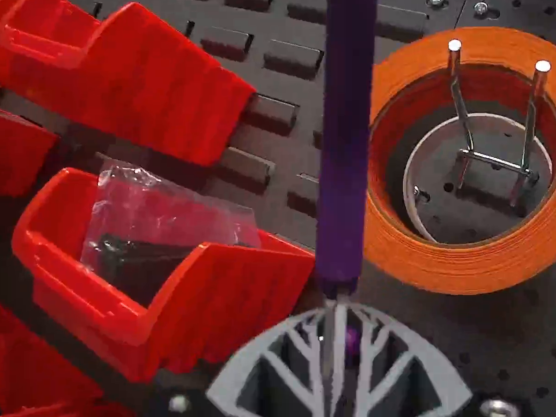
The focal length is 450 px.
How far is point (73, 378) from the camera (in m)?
0.327
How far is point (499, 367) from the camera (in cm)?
27.4
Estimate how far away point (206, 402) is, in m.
0.078
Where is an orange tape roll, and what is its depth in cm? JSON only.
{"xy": [412, 89], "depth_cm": 19.9}
